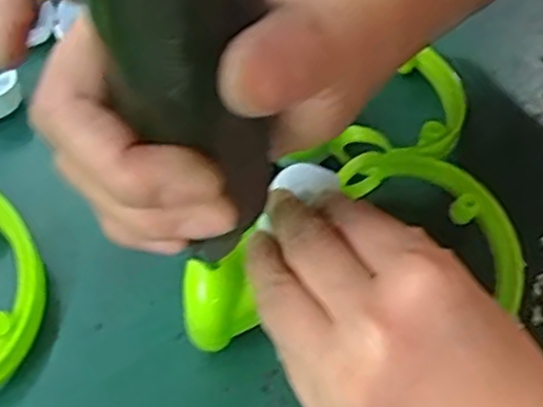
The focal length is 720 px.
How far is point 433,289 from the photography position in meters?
0.205

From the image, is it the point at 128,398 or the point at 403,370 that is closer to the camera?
the point at 403,370

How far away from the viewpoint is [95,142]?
0.167 m

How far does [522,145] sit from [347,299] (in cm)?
19.2

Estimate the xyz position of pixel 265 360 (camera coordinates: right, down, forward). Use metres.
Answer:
(-0.002, 0.066, 0.301)

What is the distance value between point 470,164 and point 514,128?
0.035 m

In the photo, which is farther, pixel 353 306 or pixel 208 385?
pixel 208 385

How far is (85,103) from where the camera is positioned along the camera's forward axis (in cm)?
16.9

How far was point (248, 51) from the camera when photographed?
5.63 inches

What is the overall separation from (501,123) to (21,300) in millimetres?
249

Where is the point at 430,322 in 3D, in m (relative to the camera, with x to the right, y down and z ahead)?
(0.045, 0.033, 0.203)

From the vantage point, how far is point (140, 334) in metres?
0.304

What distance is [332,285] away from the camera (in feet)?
0.724

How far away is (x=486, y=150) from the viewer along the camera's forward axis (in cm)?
36.5

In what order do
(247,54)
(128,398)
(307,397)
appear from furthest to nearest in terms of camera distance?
(128,398)
(307,397)
(247,54)

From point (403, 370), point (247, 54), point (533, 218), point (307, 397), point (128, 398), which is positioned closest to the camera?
point (247, 54)

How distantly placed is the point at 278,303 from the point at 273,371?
72 mm

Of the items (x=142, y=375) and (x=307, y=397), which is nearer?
(x=307, y=397)

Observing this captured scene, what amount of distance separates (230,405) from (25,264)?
107 millimetres

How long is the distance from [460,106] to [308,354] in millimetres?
173

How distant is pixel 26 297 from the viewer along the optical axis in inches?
11.73

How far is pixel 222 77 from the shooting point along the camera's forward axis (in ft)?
0.470

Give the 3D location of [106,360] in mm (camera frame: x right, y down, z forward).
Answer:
(-68, 65, 296)
